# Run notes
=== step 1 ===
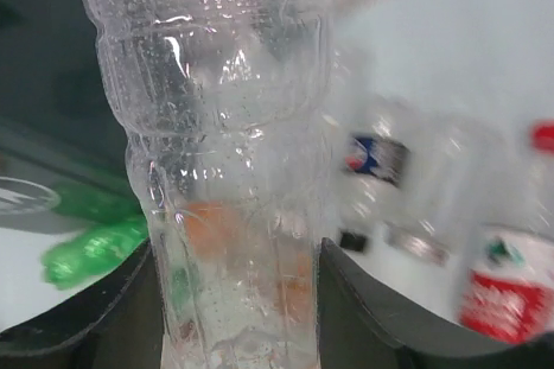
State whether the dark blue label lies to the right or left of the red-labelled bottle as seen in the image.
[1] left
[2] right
[1] left
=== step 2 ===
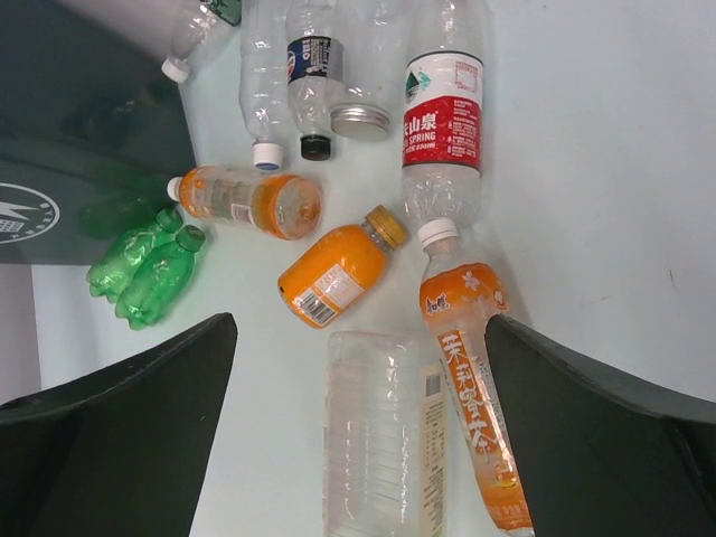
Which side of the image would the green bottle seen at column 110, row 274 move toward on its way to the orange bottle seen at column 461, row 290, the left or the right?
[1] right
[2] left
[1] right
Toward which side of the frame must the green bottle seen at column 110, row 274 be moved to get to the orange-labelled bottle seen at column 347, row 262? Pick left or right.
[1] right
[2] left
[1] right
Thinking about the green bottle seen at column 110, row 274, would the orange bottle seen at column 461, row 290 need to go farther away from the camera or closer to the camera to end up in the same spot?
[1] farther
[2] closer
[1] farther
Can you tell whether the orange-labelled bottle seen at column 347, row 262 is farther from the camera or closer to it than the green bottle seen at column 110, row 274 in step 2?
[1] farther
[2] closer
[2] closer
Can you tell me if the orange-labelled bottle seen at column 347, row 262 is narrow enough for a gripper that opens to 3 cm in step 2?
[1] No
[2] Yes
[1] No
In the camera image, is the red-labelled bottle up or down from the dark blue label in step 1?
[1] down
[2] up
[1] down
